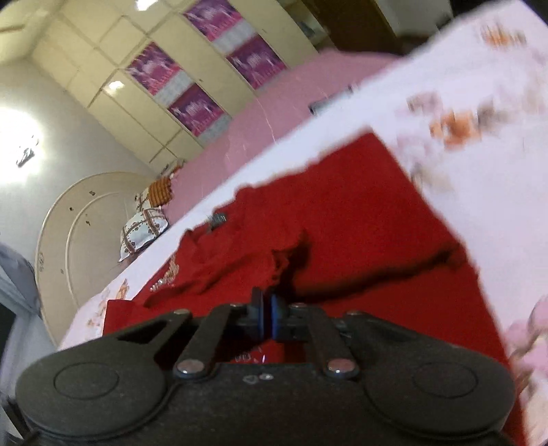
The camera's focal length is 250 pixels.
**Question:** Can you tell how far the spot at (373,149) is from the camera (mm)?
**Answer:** around 205 millimeters

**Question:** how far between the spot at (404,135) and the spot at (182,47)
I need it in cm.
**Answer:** around 242.3 centimeters

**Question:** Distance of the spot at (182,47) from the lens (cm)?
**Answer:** around 177.3 centimeters

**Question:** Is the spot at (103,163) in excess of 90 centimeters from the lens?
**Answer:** yes

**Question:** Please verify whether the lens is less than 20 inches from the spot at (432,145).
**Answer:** yes

